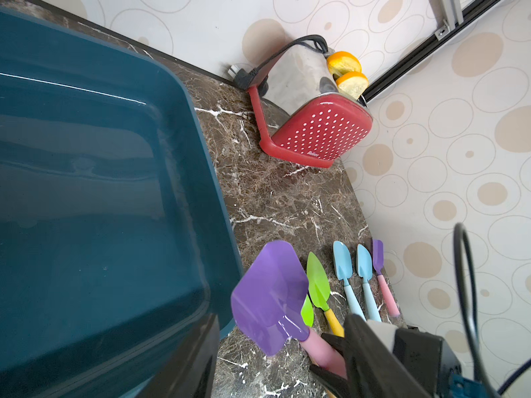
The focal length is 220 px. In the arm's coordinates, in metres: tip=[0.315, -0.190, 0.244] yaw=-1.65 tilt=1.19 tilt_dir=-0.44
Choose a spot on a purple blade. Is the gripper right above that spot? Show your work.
Purple blade: pixel (270, 292)
Going straight down, the gripper lands at: (141, 344)
Offset right in the image ≈ 0.052 m
Offset up in the image ≈ 0.031 m
Image right, in the arm's axes = (cos(yaw), sin(yaw)) = (cos(-1.65), sin(-1.65)) = (-0.079, -0.997)
Image up, in the arm's axes = (-sin(yaw), cos(yaw)) = (0.997, -0.079)
Move = offset right × image right + offset up × image up = 0.052 × (-0.079, -0.997) + 0.031 × (0.997, -0.079) = (0.027, -0.054) m
Target = tip + move = (0.315, -0.190) + (0.027, -0.054) = (0.342, -0.244) m
Length of the move = √(0.027² + (-0.054)²) = 0.060 m
Lined up (within 0.02 m)? 0.060 ≥ 0.02, so no
